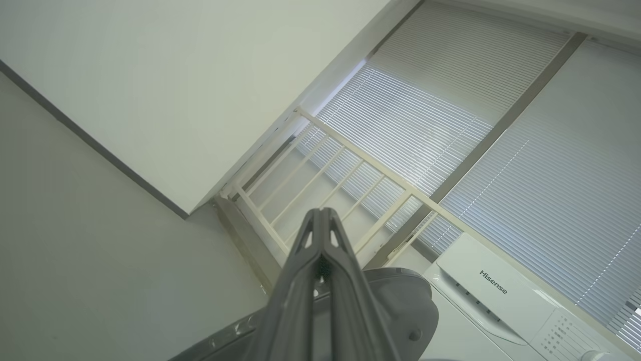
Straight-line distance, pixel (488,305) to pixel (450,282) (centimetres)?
7.0 cm.
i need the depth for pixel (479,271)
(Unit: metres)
0.465 m.
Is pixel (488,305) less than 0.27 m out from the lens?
No.
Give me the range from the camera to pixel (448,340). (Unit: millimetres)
428 mm.
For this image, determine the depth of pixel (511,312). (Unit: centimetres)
42.2 cm.
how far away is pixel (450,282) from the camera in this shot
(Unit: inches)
18.6 in.
